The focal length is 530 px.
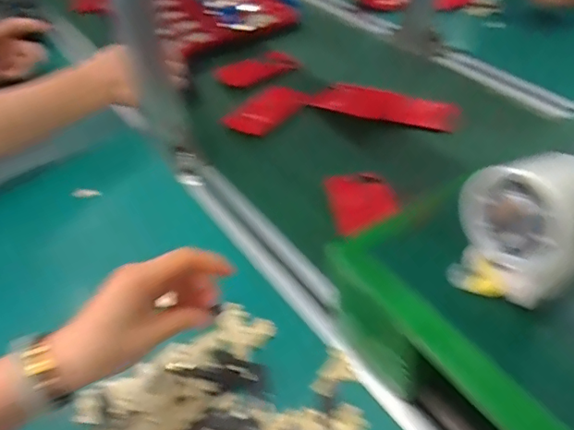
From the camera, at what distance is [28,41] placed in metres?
0.885

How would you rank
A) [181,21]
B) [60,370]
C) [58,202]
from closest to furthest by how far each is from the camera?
[60,370], [58,202], [181,21]

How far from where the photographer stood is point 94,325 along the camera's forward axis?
1.172ft

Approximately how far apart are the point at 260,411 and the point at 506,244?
0.763ft

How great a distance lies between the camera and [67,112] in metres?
0.702

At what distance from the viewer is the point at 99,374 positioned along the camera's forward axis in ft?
1.176

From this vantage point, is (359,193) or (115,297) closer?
(115,297)

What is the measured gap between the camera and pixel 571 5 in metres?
0.819

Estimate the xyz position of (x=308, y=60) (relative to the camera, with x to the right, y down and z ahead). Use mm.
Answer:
(33, -242, 830)

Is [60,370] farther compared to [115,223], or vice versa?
[115,223]

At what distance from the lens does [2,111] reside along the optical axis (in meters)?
0.661

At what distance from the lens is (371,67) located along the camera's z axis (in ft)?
2.596

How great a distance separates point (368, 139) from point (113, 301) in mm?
456

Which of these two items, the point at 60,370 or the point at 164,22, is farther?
the point at 164,22

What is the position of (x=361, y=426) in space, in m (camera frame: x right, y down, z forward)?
(0.057, 0.163, 0.407)

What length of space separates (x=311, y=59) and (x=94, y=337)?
59.0 cm

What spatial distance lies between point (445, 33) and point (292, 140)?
35.0cm

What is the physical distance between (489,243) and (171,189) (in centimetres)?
61.5

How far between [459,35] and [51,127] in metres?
0.646

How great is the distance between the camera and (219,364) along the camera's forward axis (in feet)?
1.515

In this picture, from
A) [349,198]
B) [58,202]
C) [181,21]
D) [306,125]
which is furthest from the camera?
[181,21]

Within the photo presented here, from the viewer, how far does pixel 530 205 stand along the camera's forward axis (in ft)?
1.005

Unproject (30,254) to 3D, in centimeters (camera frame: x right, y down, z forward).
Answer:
(-40.9, 6.3, 85.7)
